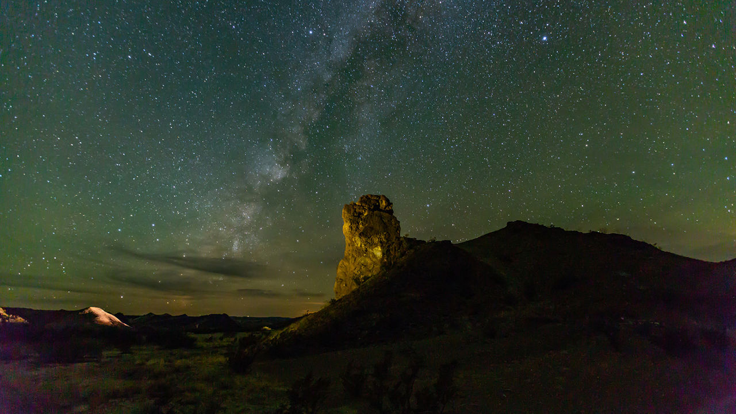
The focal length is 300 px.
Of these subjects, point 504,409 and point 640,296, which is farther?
point 640,296

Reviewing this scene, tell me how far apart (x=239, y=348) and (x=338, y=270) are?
1665cm

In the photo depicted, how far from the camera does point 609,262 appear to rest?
2405 cm

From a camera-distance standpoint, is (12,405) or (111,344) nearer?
(12,405)

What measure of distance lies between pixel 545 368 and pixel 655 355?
12.9 feet

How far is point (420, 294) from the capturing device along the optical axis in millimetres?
19281

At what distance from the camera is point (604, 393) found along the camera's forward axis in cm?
700

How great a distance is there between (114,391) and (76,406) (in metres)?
1.12

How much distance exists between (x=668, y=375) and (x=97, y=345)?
2315 centimetres

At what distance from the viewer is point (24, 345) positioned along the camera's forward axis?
14227 millimetres

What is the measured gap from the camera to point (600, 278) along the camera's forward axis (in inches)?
840

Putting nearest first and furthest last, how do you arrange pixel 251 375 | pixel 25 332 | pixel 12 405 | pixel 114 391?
1. pixel 12 405
2. pixel 114 391
3. pixel 251 375
4. pixel 25 332

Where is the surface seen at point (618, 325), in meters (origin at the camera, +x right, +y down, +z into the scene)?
(10.51, 4.97, 12.51)

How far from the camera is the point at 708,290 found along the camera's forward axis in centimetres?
1692

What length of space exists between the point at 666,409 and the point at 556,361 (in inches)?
136

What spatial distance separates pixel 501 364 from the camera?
10.0 meters

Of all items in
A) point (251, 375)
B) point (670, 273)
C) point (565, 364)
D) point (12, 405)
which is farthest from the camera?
point (670, 273)

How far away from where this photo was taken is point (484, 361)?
10711 millimetres

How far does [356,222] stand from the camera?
2864 cm

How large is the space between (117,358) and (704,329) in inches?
947

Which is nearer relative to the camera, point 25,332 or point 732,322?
point 732,322

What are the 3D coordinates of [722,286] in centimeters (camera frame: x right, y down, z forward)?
(2017, 455, 1695)

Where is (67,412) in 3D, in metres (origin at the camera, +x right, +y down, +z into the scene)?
(-6.24, 4.27, 6.18)
